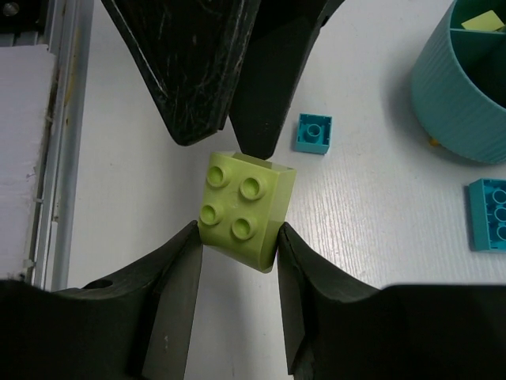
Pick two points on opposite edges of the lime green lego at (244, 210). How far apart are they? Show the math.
Actual size ≈ 3.5 cm
Opposite edges: (202, 199), (283, 221)
Size in pixels = √((283 - 202)² + (221 - 199)²) = 84 px
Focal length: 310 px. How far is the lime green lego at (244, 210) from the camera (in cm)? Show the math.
Depth = focal length · actual size / size in pixels = 310 · 3.5 / 84 = 12.9 cm
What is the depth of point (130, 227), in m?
0.305
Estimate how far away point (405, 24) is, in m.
0.347
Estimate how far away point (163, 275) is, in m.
0.085
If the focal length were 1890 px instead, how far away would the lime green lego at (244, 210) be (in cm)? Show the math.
Depth = focal length · actual size / size in pixels = 1890 · 3.5 / 84 = 78.8 cm
